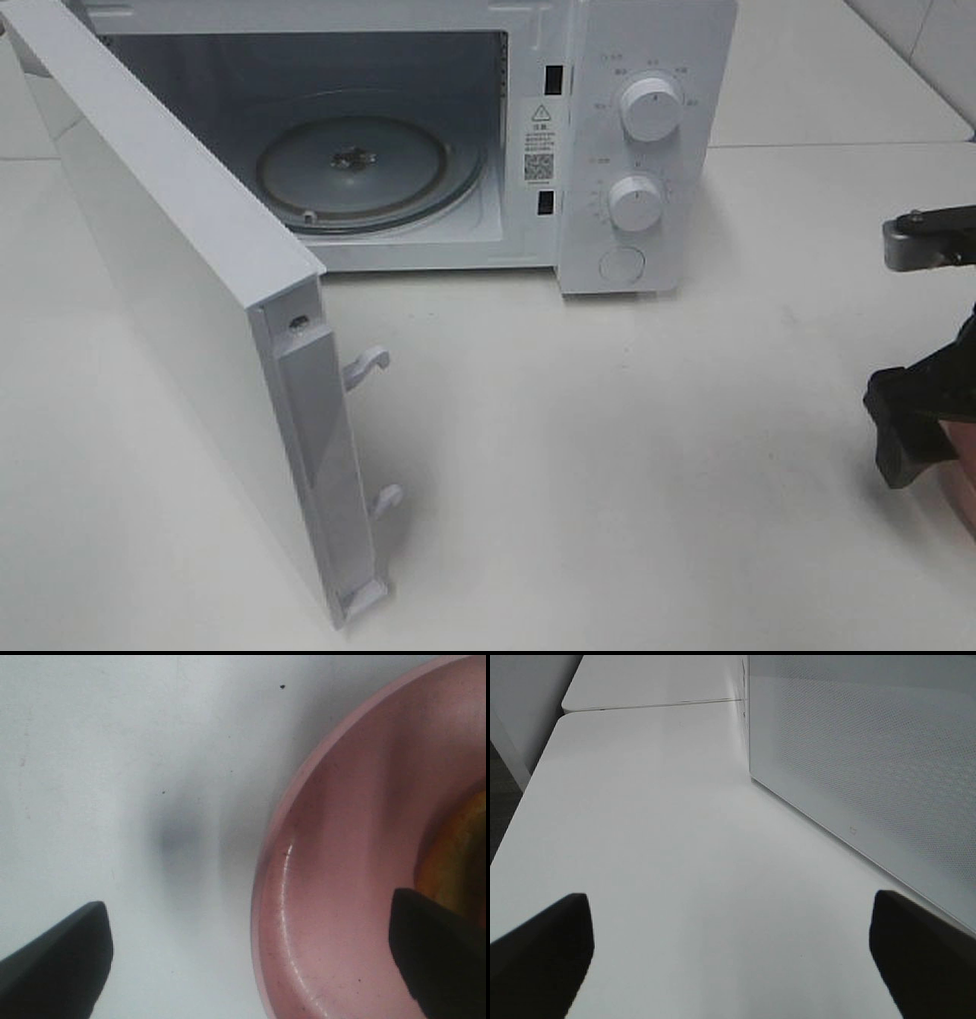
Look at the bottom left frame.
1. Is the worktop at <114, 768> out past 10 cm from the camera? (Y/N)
Y
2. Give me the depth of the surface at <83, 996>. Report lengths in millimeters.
109 mm
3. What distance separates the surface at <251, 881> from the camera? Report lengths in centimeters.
17 cm
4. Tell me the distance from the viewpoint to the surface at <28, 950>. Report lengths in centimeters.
8 cm
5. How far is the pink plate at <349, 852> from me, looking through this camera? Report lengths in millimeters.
163 mm
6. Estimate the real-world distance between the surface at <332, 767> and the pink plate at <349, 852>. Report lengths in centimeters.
4 cm
